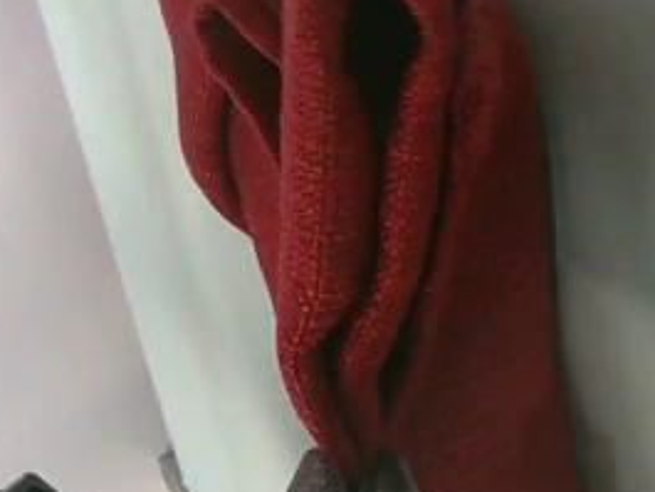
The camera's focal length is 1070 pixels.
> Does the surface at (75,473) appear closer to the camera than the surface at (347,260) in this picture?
no
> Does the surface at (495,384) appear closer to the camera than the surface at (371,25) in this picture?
no
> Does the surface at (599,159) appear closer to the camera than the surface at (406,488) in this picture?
no
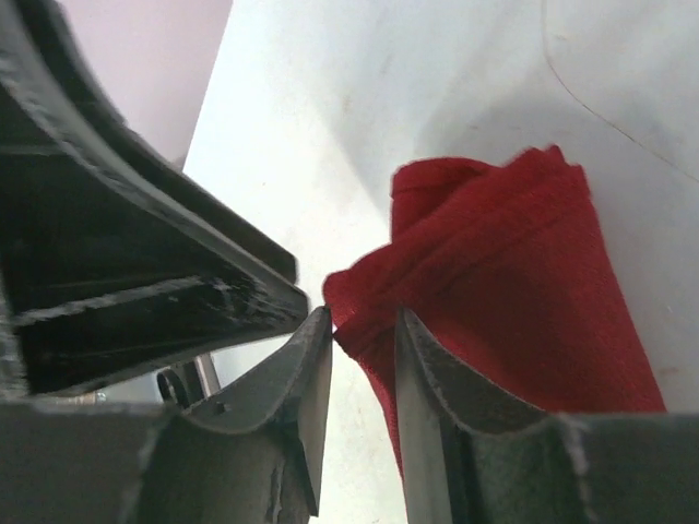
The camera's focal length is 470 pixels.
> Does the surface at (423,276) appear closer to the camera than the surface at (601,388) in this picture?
no
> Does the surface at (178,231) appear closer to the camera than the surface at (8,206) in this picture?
no
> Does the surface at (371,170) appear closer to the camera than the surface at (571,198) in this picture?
no
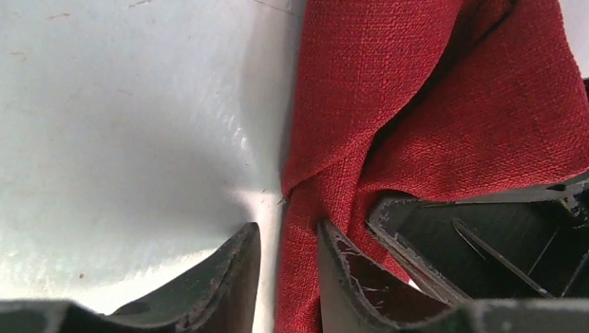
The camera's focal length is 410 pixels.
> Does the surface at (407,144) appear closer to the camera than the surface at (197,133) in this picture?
no
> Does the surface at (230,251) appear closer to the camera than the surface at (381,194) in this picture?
yes
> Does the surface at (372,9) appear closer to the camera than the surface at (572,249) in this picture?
yes
